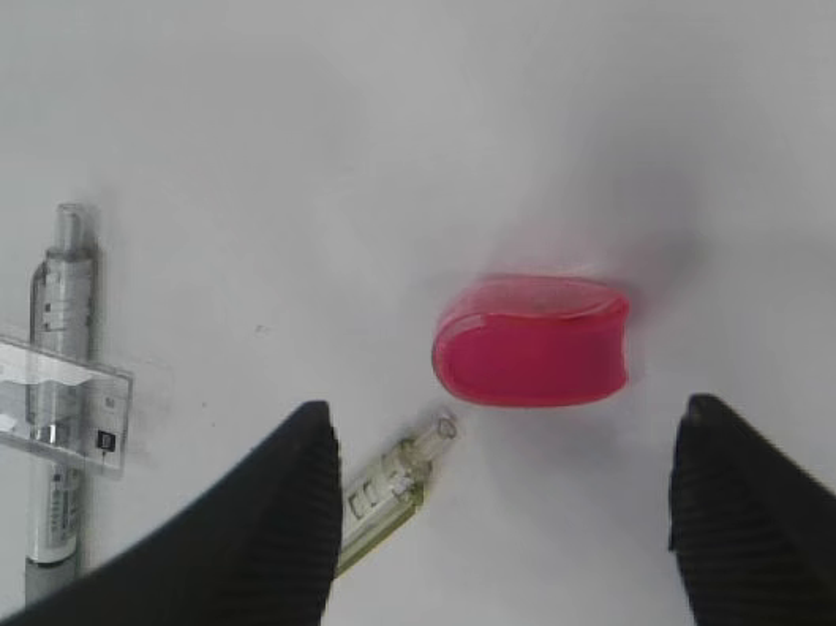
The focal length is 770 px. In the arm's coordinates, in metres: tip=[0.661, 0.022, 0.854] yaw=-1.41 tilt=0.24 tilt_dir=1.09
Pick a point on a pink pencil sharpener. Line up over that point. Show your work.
Pink pencil sharpener: pixel (533, 340)
Where the gripper would land: (528, 347)
Error right in the image ~ 0.000 m
Error up in the image ~ 0.001 m
Image right, in the arm's axes = (cos(yaw), sin(yaw)) = (cos(-1.41), sin(-1.41)) = (0.160, -0.987)
Image up, in the arm's axes = (-sin(yaw), cos(yaw)) = (0.987, 0.160)
Move = error right * image right + error up * image up = 0.000 * (0.160, -0.987) + 0.001 * (0.987, 0.160) = (0.001, 0.000) m
Target = tip + move = (0.661, 0.022) + (0.001, 0.000) = (0.662, 0.022) m
Distance to move = sqrt(0.001**2 + 0.000**2) = 0.001 m
Lined up to begin with (within 0.02 m)? 0.001 < 0.02, so yes
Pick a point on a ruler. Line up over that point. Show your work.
Ruler: pixel (64, 400)
Where the gripper would land: (528, 347)
Error right in the image ~ -0.120 m
Error up in the image ~ -0.030 m
Image right, in the arm's axes = (cos(yaw), sin(yaw)) = (cos(-1.41), sin(-1.41)) = (0.160, -0.987)
Image up, in the arm's axes = (-sin(yaw), cos(yaw)) = (0.987, 0.160)
Move = error right * image right + error up * image up = -0.120 * (0.160, -0.987) + (-0.030) * (0.987, 0.160) = (-0.049, 0.114) m
Target = tip + move = (0.661, 0.022) + (-0.049, 0.114) = (0.612, 0.136) m
Distance to move = sqrt((-0.049)**2 + 0.114**2) = 0.124 m
Lined up to begin with (within 0.02 m)? 0.124 >= 0.02, so no
